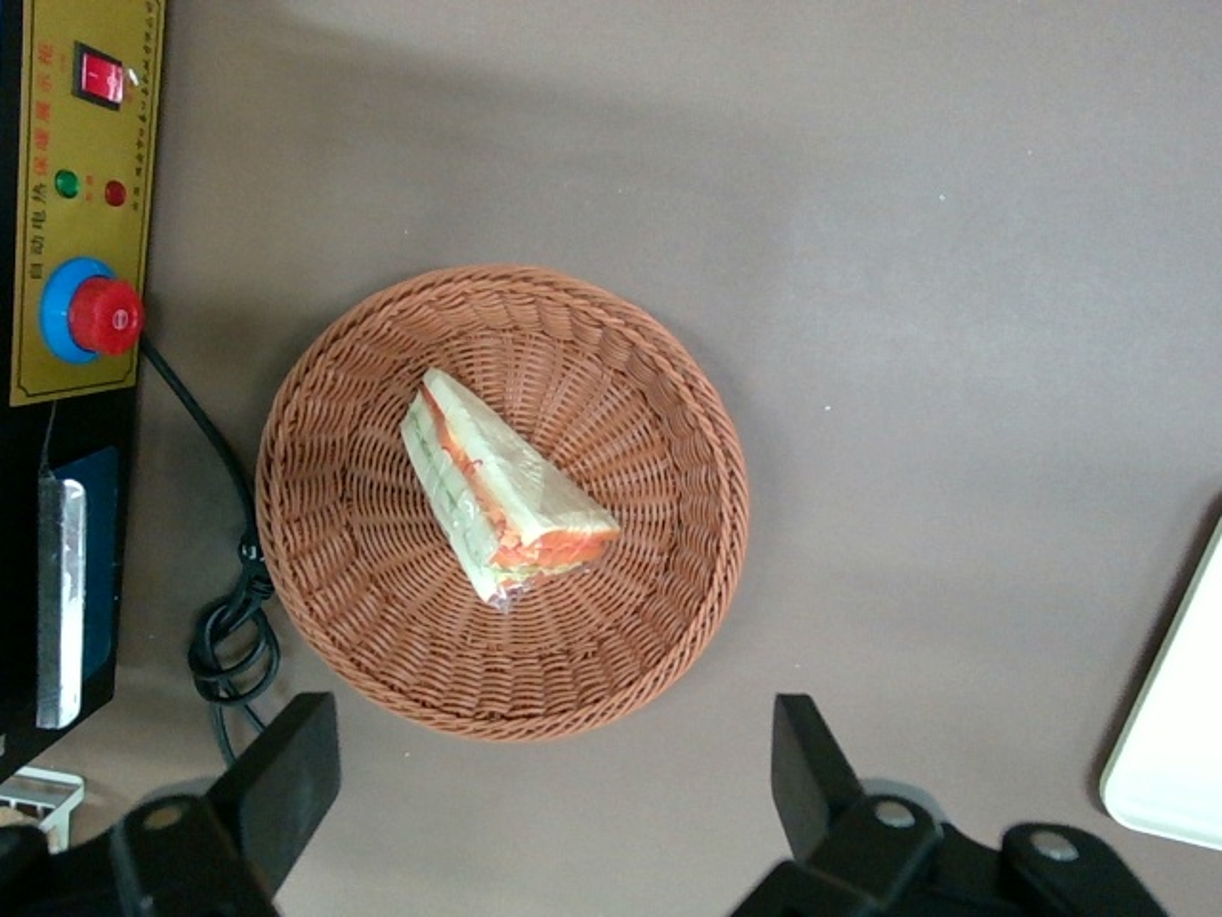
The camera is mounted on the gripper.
Input: If the basket at x=650, y=633 rested centered on top of the red emergency button at x=102, y=316, would it hide the red emergency button at x=102, y=316 from a camera looking straight down?
Output: Yes
Input: The arm nudges the red emergency button at x=102, y=316 directly toward the wrapped sandwich. In which image direction does the red emergency button at x=102, y=316 move, left or right?
Output: Right
Input: Where should a robot be, left or right of the red emergency button at x=102, y=316, to pull it away from the side edge of the picture it's nearest?
Output: Right
Input: From one position equally far from both, which of the red emergency button at x=102, y=316 or the basket at x=650, y=633 would still fit entirely in the frame at a tighter zoom?
Output: The red emergency button
Input: If this image loads line by line from the top down, which of the wrapped sandwich or the red emergency button at x=102, y=316 appears on screen first?
Output: The red emergency button
